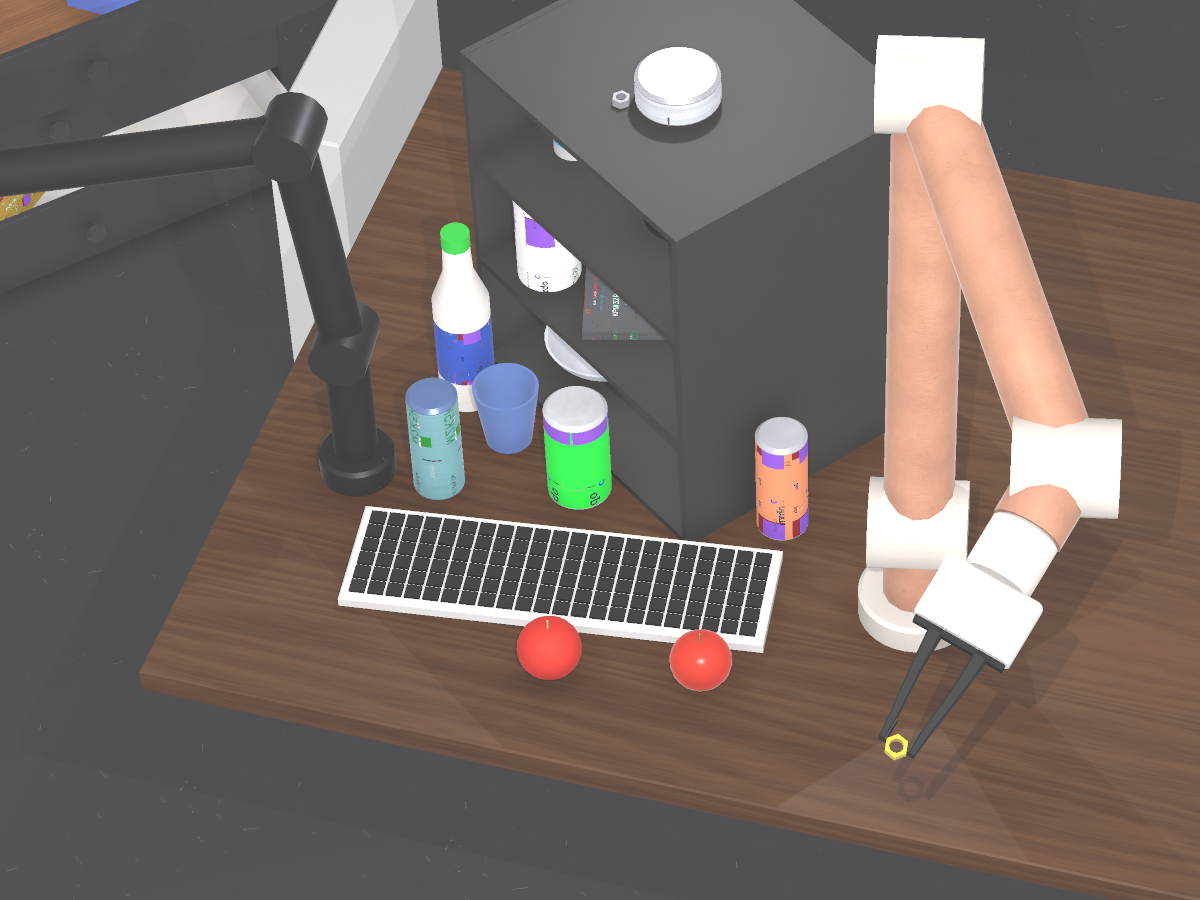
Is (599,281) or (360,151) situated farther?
(360,151)

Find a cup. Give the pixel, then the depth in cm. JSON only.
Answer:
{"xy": [506, 405], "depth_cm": 472.2}

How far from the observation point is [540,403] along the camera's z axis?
474.4cm

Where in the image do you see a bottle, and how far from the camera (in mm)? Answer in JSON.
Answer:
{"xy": [461, 316], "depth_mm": 4650}

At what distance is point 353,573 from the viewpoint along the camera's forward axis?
15.006ft

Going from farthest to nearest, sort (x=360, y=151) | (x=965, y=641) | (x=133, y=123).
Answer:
(x=133, y=123) > (x=360, y=151) > (x=965, y=641)

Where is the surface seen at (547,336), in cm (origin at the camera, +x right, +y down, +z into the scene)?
(-5.5, -12.0, 476.6)

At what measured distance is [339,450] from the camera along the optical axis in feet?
15.254

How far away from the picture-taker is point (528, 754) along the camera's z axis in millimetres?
4422

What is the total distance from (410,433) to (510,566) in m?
0.172

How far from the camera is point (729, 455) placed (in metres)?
4.556

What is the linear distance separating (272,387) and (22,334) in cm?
37.0

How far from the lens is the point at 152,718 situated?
572.4 cm

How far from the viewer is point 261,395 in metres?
6.117

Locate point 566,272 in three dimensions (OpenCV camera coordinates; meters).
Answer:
(-0.034, -0.182, 4.639)

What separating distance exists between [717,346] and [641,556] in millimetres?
264

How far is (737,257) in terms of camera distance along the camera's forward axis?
437.0 centimetres

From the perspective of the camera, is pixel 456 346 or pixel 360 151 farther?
pixel 360 151

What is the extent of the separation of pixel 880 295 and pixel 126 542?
5.494ft
